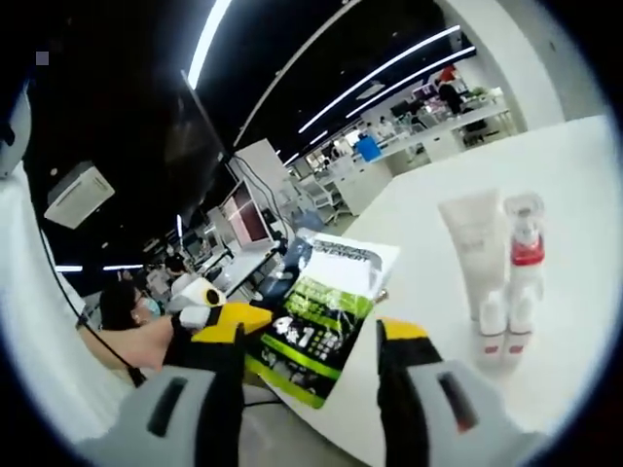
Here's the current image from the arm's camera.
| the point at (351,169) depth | 3.01m. |
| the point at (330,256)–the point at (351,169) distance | 3.06m. |
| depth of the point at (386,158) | 2.80m. |
